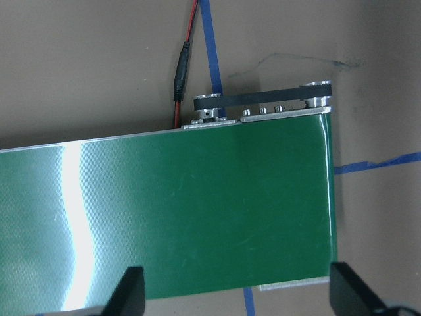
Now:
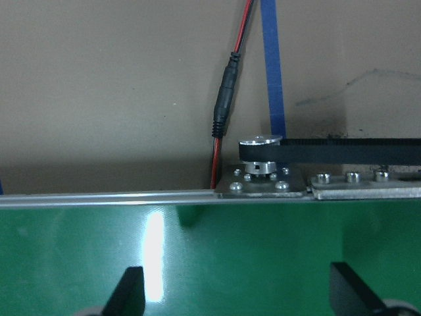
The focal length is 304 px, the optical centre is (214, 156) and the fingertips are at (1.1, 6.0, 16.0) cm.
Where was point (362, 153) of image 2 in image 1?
[267, 96]
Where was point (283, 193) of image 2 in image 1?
[223, 121]
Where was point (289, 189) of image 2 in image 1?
[227, 119]
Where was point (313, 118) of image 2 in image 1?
[240, 85]
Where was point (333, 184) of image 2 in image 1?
[252, 114]
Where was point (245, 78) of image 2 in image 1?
[193, 60]
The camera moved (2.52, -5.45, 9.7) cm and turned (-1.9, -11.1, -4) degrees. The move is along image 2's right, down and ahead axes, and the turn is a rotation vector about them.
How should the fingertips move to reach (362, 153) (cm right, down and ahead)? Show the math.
Same point in image 1: (267, 96)
Lens distortion: small
Corrected for the turn = (267, 96) rotated by (1.9, 11.1, 4) degrees = (336, 88)
Disparity in y = 88 - 153 = -65 px
Pixels from centre = 88 - 156 = -68 px
Depth = (focal length * move down - pixels from centre * move ahead) / disparity = (304 * (-5.45) - (-68) * 9.7) / (-65) = (-1656.8 - (-659.6)) / (-65) = -997.2 / (-65) = 15.3 cm
Right of the camera = (x - centre x) * depth / focal length = (362 - 214) * 15.3 / 304 = 7.4 cm
Down from the camera = (y - centre y) * depth / focal length = (153 - 156) * 15.3 / 304 = -0.2 cm
From the fingertips = (right, down, depth) - fingertips = (7.4, -0.2, 15.3) - (1.1, 6.0, 16.0) = (6.3, -6.2, -0.7) cm
Between the fingers? no
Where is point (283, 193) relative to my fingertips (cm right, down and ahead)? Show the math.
Same point in image 1: (223, 121)
Lens distortion: small
Corrected for the turn = (223, 121) rotated by (1.9, 11.1, 4) degrees = (286, 113)
Disparity in y = 113 - 193 = -80 px
Pixels from centre = 113 - 156 = -43 px
Depth = (focal length * move down - pixels from centre * move ahead) / disparity = (304 * (-5.45) - (-43) * 9.7) / (-80) = (-1656.8 - (-417.1)) / (-80) = -1239.7 / (-80) = 15.5 cm
Right of the camera = (x - centre x) * depth / focal length = (283 - 214) * 15.5 / 304 = 3.5 cm
Down from the camera = (y - centre y) * depth / focal length = (193 - 156) * 15.5 / 304 = 1.9 cm
From the fingertips = (right, down, depth) - fingertips = (3.5, 1.9, 15.5) - (1.1, 6.0, 16.0) = (2.4, -4.1, -0.5) cm
Between the fingers? no
